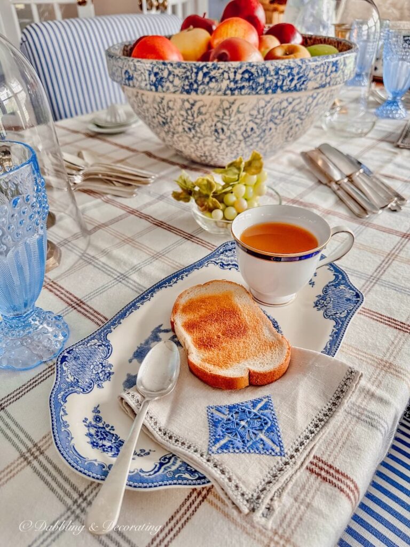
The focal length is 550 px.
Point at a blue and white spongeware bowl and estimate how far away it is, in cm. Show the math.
Pixel: (231, 100)
Opposite edges: (133, 105), (336, 94)
Apparent span = sqrt((336 - 133)^2 + (105 - 94)^2) = 203 px
True span: about 25.3 cm
Depth = focal length * true span / apparent span = 550 * 25.3 / 203 = 68.5 cm
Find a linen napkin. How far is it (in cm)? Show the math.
Pixel: (250, 426)
Opposite edges: (163, 446), (354, 390)
Apparent span = sqrt((354 - 163)^2 + (446 - 390)^2) = 199 px
True span: about 14.1 cm
Depth = focal length * true span / apparent span = 550 * 14.1 / 199 = 39.0 cm
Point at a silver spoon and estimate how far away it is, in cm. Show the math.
Pixel: (151, 389)
Opposite edges: (95, 532), (169, 340)
Apparent span = sqrt((169 - 95)^2 + (532 - 340)^2) = 206 px
True span: about 14.4 cm
Depth = focal length * true span / apparent span = 550 * 14.4 / 206 = 38.4 cm
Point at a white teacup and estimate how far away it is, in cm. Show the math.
Pixel: (283, 266)
Opposite edges: (243, 276), (343, 226)
Apparent span = sqrt((343 - 243)^2 + (276 - 226)^2) = 112 px
True span: about 10.2 cm
Depth = focal length * true span / apparent span = 550 * 10.2 / 112 = 50.1 cm
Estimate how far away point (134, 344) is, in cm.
46.9
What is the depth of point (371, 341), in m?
0.482
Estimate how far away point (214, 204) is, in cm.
62.2
